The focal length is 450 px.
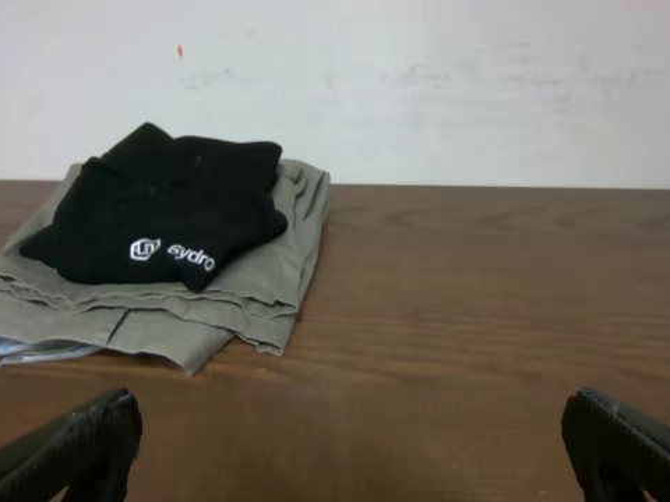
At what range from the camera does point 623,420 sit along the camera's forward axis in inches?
2.96

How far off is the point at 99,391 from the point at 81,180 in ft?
0.591

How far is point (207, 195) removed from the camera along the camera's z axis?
39.7cm

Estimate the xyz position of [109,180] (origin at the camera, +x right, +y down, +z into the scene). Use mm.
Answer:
(-195, -61, 400)

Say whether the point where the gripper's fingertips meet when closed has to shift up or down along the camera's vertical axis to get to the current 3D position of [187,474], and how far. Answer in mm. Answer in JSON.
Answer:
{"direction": "down", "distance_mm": 95}

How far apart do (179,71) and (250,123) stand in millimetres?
101

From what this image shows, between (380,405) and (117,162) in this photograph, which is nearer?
(380,405)

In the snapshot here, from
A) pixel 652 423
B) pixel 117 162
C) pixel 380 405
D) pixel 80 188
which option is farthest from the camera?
pixel 117 162

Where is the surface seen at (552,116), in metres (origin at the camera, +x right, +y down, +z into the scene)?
(0.275, -0.171, 0.560)

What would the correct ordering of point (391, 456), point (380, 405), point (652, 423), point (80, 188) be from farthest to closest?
point (80, 188), point (380, 405), point (391, 456), point (652, 423)

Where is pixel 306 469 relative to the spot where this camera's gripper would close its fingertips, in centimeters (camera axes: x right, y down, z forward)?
(-2.0, 9.4, 16.9)

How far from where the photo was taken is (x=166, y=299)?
339mm

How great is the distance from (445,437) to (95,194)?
0.330 m

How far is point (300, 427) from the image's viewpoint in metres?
0.289

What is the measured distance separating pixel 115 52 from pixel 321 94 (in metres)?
0.248

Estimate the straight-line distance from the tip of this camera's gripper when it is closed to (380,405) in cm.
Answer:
22.1

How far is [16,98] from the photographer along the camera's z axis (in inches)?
22.74

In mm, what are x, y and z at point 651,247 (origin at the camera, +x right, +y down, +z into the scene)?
(343, -4, 473)

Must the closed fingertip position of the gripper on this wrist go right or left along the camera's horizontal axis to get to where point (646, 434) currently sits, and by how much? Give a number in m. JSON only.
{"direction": "right", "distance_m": 0.047}

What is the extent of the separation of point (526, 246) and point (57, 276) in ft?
1.439

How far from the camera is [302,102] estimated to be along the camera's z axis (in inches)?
22.31

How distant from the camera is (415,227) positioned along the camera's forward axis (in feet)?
1.686

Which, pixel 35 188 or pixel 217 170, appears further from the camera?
pixel 35 188

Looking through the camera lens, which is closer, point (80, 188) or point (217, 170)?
point (80, 188)

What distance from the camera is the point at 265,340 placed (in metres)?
0.342

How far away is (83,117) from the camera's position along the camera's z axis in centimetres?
58.9

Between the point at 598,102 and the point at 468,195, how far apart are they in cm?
19.5
